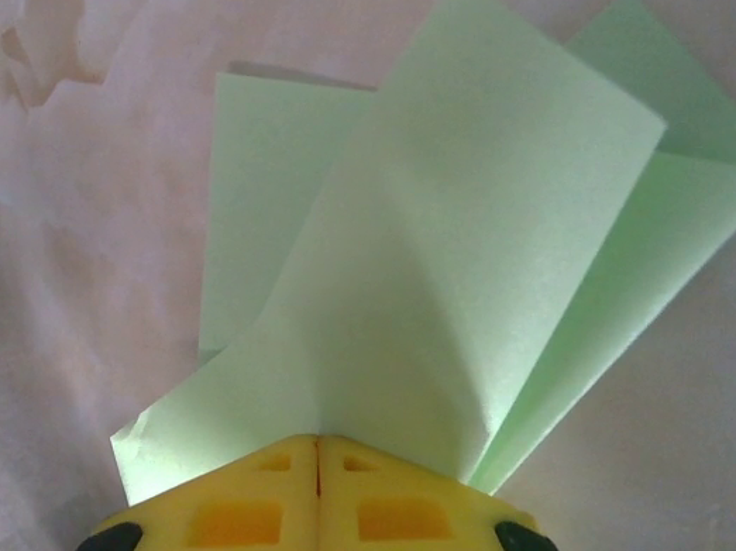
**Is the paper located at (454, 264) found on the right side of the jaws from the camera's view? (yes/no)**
Yes

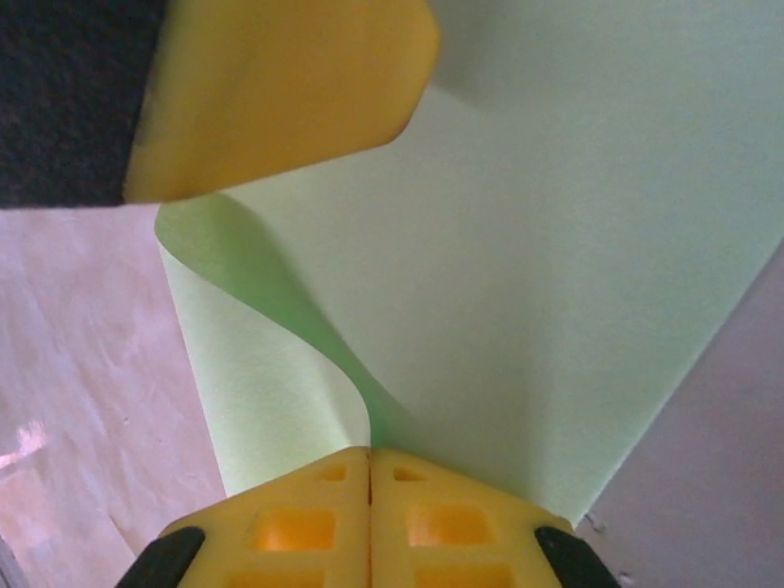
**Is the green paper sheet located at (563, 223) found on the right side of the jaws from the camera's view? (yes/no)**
Yes

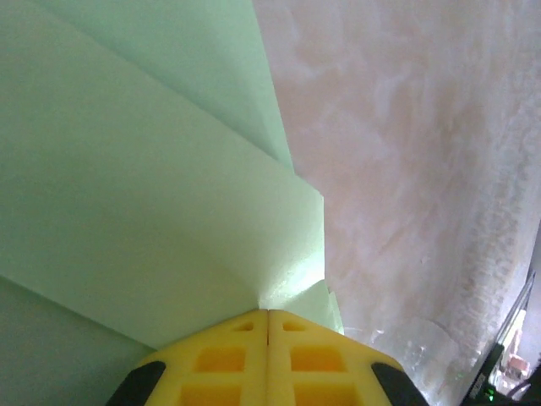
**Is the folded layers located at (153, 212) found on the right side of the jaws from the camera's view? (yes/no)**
No

